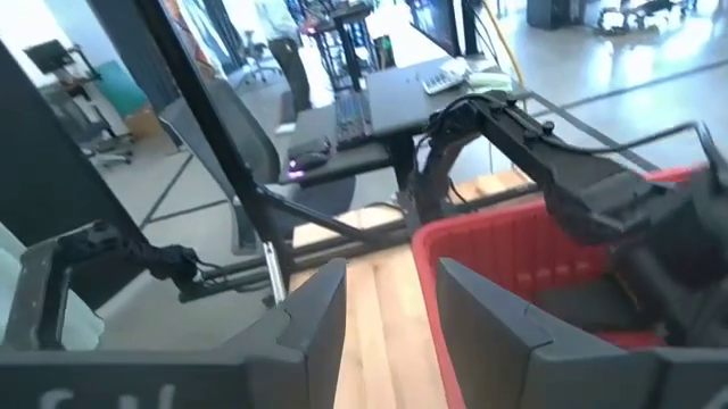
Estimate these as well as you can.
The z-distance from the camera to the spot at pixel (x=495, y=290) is 8 centimeters.
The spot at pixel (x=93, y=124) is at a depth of 489 centimeters.
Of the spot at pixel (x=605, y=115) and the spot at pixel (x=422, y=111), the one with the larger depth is the spot at pixel (x=605, y=115).
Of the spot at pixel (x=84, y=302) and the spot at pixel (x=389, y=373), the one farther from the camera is the spot at pixel (x=84, y=302).
